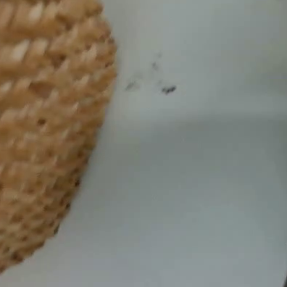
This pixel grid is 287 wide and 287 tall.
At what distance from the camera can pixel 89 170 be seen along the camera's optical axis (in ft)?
0.732

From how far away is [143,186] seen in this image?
0.221 metres

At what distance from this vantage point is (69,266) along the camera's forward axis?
0.218 meters

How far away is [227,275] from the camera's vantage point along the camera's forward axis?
0.698 ft

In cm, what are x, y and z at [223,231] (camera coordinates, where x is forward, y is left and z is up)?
(21.5, -2.6, -2.9)

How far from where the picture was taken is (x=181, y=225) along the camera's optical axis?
217mm

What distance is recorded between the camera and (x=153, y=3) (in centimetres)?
23.2

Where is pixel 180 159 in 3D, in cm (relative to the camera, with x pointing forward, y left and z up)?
(22.1, -1.2, -0.5)

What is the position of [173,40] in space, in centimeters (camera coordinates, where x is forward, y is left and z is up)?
(22.9, -1.0, 3.6)

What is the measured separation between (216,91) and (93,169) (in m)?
0.049

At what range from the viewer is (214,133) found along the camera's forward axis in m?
0.222

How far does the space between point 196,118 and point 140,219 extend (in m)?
0.038

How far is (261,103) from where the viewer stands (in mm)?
222

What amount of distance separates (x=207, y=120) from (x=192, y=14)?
0.039 m

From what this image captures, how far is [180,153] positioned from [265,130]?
0.030m

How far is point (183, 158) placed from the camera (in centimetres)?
22.1
